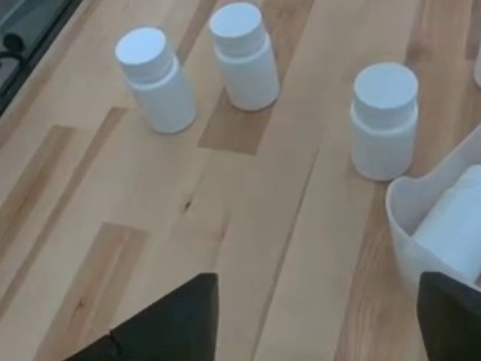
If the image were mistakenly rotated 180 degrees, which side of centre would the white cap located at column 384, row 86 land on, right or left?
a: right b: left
b
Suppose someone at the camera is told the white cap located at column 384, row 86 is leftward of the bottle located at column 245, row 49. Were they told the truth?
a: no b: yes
a
